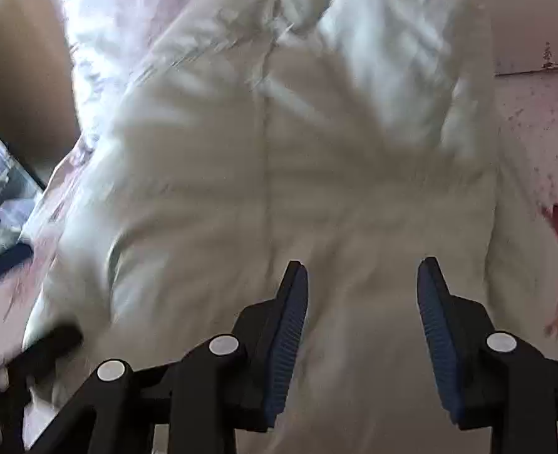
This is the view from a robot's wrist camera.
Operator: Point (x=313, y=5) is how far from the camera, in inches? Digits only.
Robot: 7.3
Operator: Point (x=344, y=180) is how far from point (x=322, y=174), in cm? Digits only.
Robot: 0.9
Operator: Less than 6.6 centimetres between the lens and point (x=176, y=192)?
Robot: No
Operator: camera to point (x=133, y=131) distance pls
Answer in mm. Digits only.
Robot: 179
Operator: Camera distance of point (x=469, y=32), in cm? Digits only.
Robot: 15.0
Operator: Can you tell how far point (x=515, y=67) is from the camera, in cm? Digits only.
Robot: 25.8
